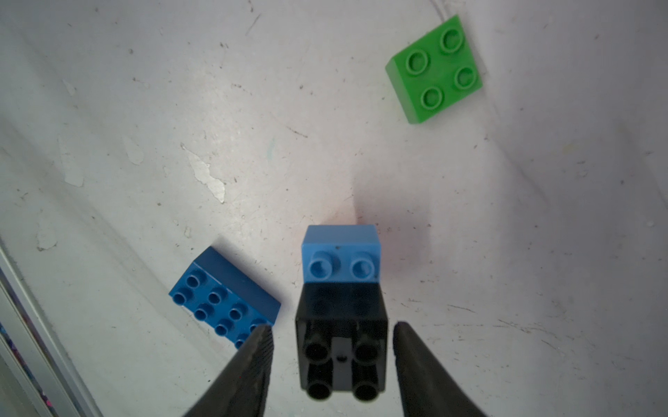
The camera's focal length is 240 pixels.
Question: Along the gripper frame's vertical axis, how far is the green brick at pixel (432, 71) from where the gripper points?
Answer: 0.091 meters up

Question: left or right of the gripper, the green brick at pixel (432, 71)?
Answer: right

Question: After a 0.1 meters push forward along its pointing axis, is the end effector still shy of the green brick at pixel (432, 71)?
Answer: no

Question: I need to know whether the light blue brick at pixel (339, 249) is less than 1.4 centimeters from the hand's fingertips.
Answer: no

